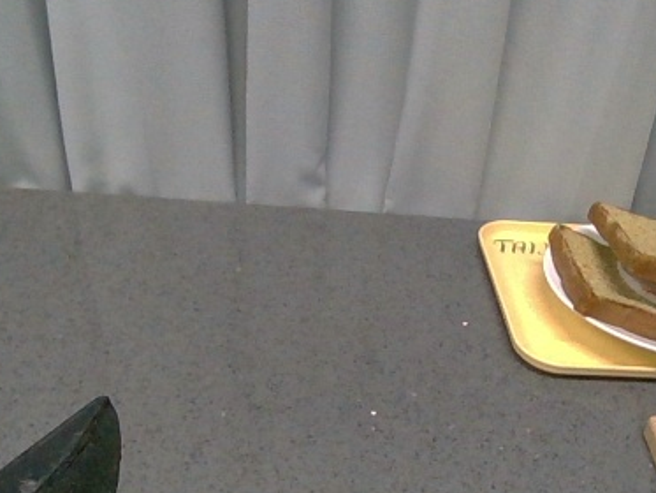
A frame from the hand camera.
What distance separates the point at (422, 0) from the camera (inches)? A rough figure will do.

25 inches

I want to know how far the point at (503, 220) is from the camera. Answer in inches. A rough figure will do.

28 inches

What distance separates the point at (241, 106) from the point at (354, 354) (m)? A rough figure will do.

0.29 metres

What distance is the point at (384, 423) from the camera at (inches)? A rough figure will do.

18 inches

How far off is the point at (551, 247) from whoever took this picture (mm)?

612 millimetres

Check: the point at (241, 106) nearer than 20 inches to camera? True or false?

false

